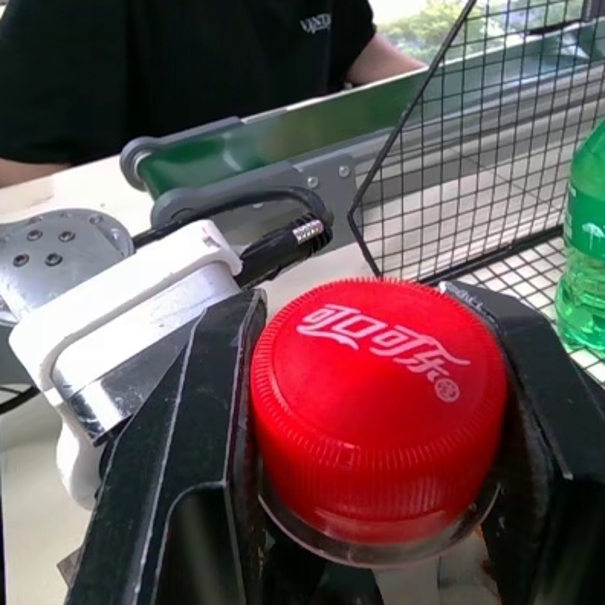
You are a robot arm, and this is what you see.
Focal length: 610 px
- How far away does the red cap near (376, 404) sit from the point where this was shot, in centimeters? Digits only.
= 6.6
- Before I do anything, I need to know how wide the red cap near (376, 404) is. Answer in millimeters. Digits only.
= 28
